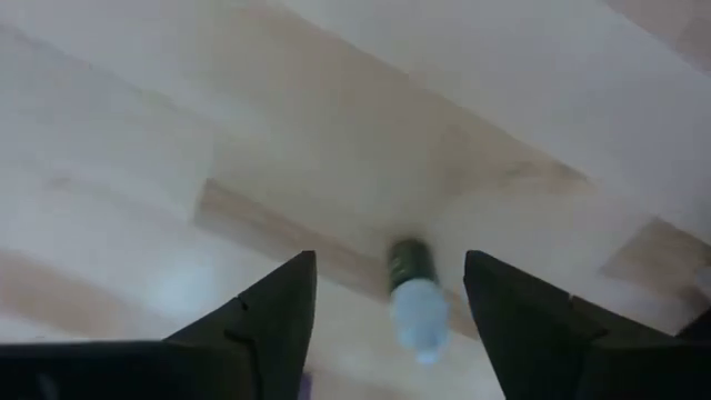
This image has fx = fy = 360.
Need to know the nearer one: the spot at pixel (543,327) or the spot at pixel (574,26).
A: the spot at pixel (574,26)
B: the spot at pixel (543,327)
B
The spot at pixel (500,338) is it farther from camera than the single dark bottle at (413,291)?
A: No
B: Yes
A
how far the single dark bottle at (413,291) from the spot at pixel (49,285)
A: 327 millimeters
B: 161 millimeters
B
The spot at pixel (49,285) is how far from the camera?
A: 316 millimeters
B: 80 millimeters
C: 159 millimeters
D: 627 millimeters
C
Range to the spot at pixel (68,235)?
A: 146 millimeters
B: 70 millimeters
A
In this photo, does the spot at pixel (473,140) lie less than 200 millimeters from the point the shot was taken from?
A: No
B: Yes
B
